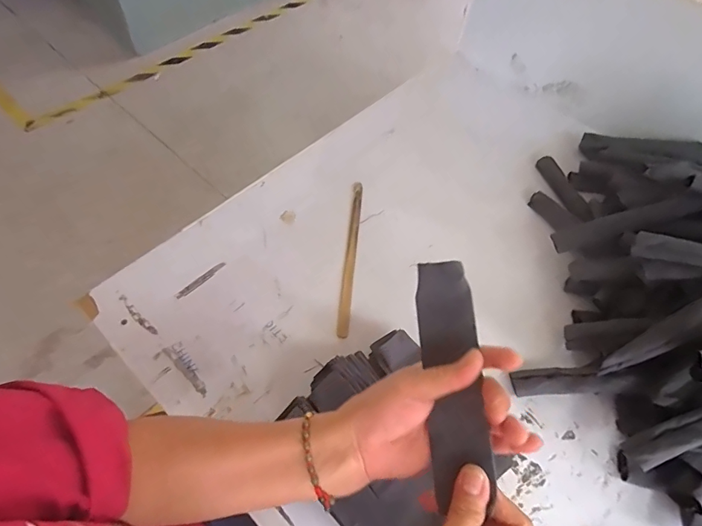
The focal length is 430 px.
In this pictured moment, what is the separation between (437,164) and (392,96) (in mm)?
173

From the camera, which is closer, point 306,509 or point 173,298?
point 306,509

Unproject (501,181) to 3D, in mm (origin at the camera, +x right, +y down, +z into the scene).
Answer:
(264, -143, 759)

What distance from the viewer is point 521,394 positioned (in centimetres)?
54.1

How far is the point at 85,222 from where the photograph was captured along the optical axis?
1.807m

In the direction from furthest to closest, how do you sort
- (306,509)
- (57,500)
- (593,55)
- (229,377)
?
(593,55) > (229,377) > (306,509) > (57,500)

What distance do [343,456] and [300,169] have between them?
0.514 m

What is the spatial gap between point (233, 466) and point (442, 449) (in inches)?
6.25

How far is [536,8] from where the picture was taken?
2.556ft

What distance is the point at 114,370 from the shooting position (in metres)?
1.345

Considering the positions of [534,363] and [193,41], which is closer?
[534,363]

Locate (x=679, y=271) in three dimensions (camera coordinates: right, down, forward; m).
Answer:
(0.388, 0.010, 0.513)

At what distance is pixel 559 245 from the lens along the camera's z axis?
2.106 ft

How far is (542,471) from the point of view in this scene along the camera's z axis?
509mm

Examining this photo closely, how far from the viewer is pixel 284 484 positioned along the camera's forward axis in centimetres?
32.9

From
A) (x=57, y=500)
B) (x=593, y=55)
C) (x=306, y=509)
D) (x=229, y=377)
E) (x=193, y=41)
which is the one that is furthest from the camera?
(x=193, y=41)

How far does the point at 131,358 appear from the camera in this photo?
0.542m

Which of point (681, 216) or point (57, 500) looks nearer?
point (57, 500)

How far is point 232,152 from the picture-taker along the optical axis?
7.204 ft

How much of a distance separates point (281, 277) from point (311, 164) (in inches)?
8.78

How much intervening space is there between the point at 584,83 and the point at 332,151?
1.612ft

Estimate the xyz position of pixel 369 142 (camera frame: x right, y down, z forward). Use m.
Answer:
(0.032, -0.216, 0.772)

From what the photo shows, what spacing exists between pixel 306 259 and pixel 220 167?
5.659ft
